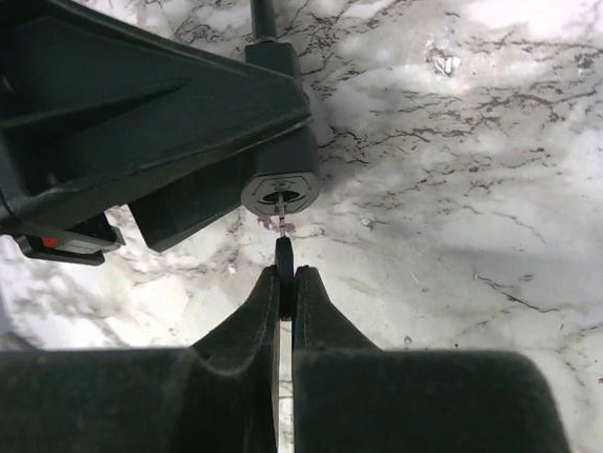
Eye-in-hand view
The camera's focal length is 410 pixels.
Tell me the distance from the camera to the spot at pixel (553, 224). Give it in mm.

134

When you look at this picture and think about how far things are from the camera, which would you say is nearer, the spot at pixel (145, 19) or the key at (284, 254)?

key at (284, 254)

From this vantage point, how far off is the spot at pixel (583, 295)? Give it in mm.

134

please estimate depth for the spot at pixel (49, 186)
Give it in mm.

103

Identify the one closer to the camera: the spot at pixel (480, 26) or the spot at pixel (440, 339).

spot at pixel (480, 26)

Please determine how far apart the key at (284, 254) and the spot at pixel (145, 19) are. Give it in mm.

180

